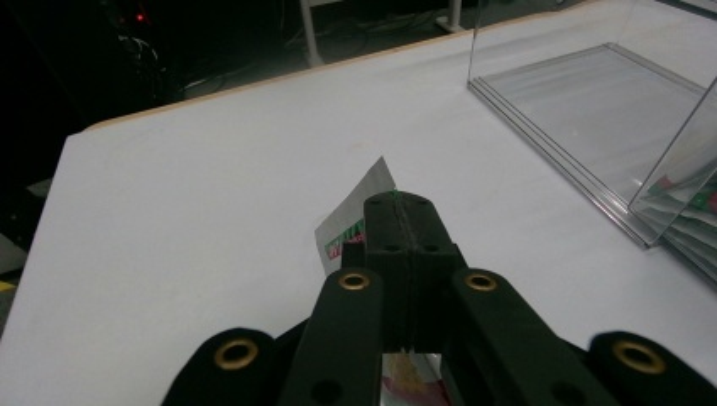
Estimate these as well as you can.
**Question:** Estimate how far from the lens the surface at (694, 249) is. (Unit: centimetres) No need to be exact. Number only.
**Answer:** 18

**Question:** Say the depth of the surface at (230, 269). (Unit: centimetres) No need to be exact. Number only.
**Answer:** 21

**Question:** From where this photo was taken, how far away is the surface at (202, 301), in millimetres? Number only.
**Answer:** 197

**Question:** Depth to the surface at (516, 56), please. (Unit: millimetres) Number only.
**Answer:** 250

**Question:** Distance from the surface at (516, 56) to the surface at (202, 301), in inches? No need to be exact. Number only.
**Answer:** 10

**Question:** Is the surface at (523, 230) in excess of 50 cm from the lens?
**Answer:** No

